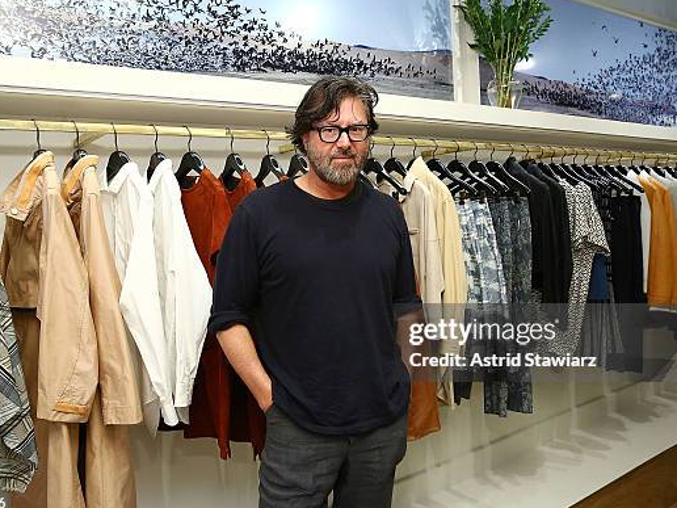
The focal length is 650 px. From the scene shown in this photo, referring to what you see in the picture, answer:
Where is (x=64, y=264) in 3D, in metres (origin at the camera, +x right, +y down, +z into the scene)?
(-0.65, 0.02, 1.54)

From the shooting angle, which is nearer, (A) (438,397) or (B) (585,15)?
(A) (438,397)

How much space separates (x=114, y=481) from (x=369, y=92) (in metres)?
1.16

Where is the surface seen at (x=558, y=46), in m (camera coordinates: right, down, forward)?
(1.21, -1.15, 3.65)

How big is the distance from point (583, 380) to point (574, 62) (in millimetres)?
1769

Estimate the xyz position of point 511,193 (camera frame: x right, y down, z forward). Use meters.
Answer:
(0.66, -0.23, 2.51)

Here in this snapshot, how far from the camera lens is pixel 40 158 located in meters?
1.59

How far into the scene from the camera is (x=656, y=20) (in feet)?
14.0

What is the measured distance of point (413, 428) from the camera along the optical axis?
2205 millimetres

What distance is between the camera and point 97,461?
1605 mm

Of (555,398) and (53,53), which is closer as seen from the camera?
(53,53)

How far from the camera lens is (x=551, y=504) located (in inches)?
109

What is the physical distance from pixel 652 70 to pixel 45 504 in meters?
4.22

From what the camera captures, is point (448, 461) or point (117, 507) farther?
point (448, 461)

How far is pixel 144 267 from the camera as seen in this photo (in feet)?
5.45

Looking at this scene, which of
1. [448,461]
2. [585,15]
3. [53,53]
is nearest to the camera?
[53,53]

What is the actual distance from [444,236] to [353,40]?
3.44ft

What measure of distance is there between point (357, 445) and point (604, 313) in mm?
1546

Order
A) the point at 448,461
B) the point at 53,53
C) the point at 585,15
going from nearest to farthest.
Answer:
the point at 53,53, the point at 448,461, the point at 585,15

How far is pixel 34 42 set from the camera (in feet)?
6.60

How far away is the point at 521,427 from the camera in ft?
10.9

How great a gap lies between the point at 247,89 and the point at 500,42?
1484 mm

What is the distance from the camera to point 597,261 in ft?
8.80
